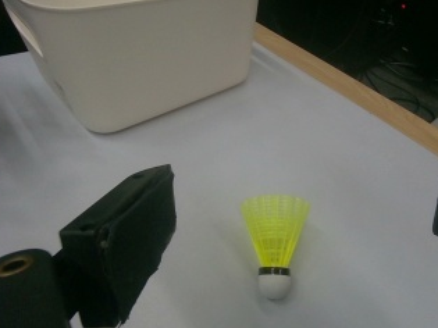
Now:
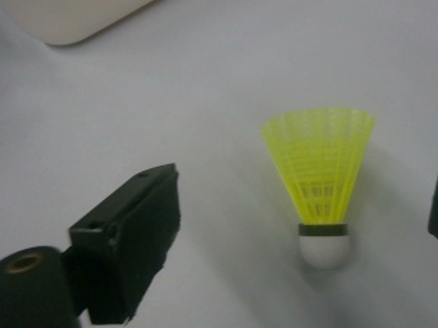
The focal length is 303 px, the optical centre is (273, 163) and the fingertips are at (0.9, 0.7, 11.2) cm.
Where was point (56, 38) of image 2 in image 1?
[98, 126]
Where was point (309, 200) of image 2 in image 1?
[267, 251]
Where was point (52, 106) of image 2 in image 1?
[87, 174]
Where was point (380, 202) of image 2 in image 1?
[313, 259]
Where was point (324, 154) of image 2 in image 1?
[278, 222]
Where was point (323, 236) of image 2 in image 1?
[274, 275]
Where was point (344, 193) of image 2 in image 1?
[289, 248]
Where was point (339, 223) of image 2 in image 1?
[285, 267]
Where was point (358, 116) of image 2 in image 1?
[299, 201]
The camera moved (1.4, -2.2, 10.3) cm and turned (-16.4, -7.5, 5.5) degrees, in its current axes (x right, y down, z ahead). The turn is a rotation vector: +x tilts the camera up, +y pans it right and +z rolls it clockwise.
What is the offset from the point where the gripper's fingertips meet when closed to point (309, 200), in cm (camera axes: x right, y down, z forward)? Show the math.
Match in image 1: (267, 251)
Lens distortion: small
Without the rotation = (267, 251) rotated by (16.4, 7.5, -5.5) degrees = (311, 161)
Shift in y = 161 − 200 = -39 px
Pixels from centre = 161 − 163 = -2 px
Depth = (focal length × move down − pixels from centre × move ahead) / shift = (303 × (-2.2) − (-2) × 10.3) / (-39) = (-666.6 − (-20.6)) / (-39) = -646 / (-39) = 16.6 cm
Right of the camera = (x − centre x) × depth / focal length = (309 − 273) × 16.6 / 303 = 2.0 cm
Down from the camera = (y − centre y) × depth / focal length = (200 − 163) × 16.6 / 303 = 2.0 cm
Offset = (right, down, depth) − fingertips = (2.0, 2.0, 16.6) − (0.9, 0.7, 11.2) = (1.1, 1.3, 5.4) cm
Would closing now pinch that exact spot? no
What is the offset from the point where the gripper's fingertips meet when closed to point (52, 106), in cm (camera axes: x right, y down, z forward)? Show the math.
Match in image 1: (87, 174)
Lens distortion: small
Without the rotation = (87, 174) rotated by (16.4, 7.5, -5.5) degrees = (132, 103)
Shift in x = 132 − 52 = 80 px
Pixels from centre = 132 − 273 = -141 px
Depth = (focal length × move right − pixels from centre × move ahead) / shift = (303 × 1.4 − (-141) × 10.3) / 80 = (424.2 − (-1452.3)) / 80 = 1876.5 / 80 = 23.5 cm
Right of the camera ≈ -17.4 cm
Down from the camera ≈ -4.5 cm
Offset = (right, down, depth) − fingertips = (-17.4, -4.5, 23.5) − (0.9, 0.7, 11.2) = (-18.3, -5.2, 12.3) cm
Would closing now pinch that exact spot? no
